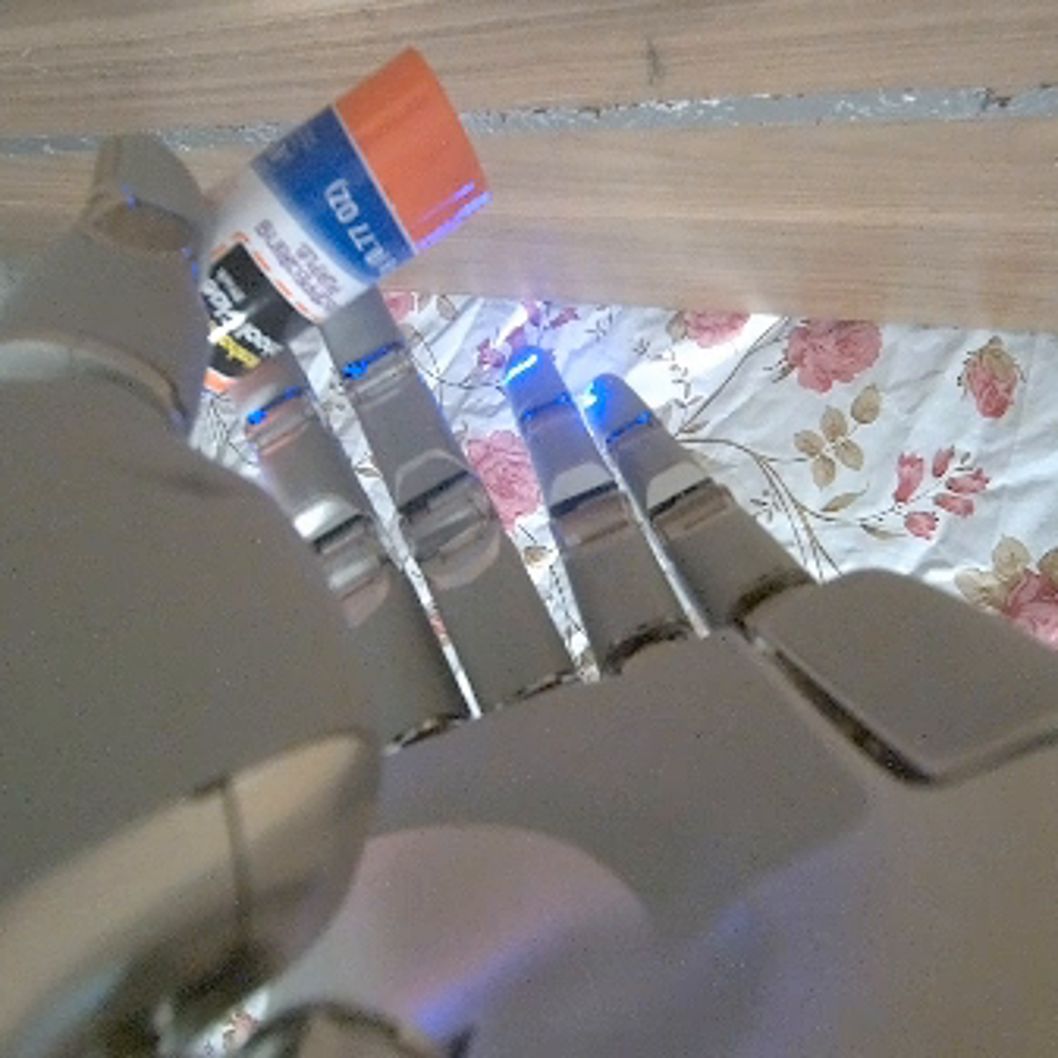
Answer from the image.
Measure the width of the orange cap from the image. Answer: 1.6 centimetres
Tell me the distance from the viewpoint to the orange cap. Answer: 11.3 centimetres
